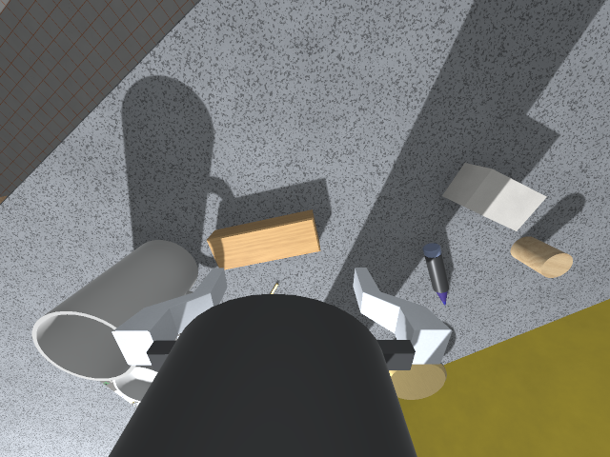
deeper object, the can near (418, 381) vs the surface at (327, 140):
the can near (418, 381)
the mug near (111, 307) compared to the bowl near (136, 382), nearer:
the mug
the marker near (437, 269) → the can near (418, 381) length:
16.9 centimetres
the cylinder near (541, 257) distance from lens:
23.8 centimetres
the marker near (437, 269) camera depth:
26.3 centimetres
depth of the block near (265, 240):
23.8 centimetres
